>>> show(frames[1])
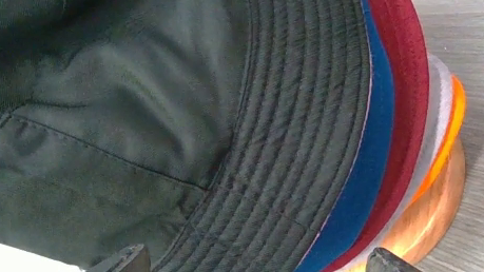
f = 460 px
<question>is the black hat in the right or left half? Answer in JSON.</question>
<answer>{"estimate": "left"}</answer>
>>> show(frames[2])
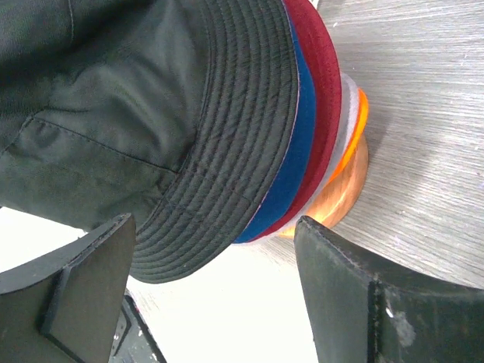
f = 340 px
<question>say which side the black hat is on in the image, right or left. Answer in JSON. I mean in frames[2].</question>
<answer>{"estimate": "left"}</answer>
